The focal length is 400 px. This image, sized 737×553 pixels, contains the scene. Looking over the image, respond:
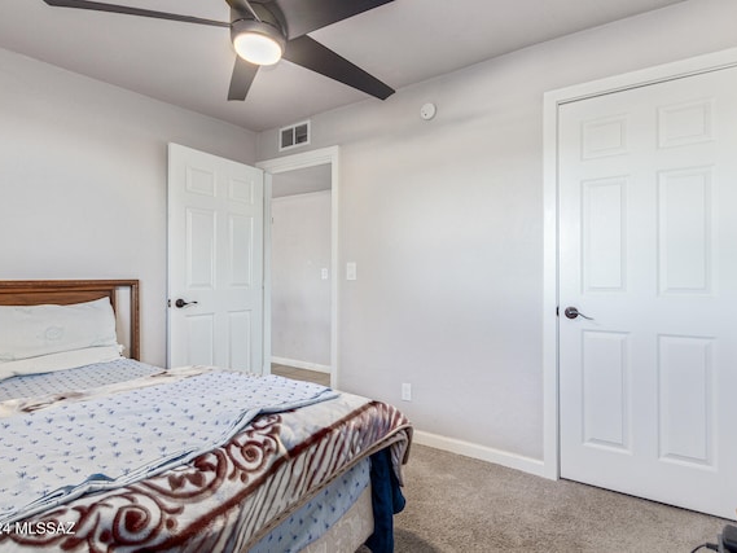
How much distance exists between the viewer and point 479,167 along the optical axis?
2.46m

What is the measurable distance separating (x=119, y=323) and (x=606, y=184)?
10.4ft

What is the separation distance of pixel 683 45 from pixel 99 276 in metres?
3.61

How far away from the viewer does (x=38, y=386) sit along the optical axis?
1.86 m

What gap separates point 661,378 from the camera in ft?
6.34

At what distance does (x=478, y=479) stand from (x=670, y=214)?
1.69 metres

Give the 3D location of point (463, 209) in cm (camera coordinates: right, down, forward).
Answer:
(60, -43, 253)

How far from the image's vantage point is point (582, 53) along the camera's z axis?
2137mm

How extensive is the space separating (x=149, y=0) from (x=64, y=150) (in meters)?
1.23

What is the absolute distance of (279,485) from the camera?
110 centimetres

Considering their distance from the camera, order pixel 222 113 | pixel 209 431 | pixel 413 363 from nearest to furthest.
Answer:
pixel 209 431, pixel 413 363, pixel 222 113

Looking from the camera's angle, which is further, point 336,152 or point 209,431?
point 336,152

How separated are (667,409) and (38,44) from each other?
153 inches

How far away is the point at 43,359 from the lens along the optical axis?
7.02ft

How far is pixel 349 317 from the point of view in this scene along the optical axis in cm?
307

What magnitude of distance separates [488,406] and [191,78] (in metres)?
2.87

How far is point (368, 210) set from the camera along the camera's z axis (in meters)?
2.97

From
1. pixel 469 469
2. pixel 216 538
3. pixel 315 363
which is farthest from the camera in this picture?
pixel 315 363

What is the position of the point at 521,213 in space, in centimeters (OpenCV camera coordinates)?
(90, -37, 232)

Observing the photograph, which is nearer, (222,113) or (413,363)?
(413,363)

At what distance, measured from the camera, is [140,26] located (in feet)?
6.94

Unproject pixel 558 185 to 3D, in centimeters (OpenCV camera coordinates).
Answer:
(106, -50, 218)

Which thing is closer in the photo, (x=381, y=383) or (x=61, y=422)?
(x=61, y=422)
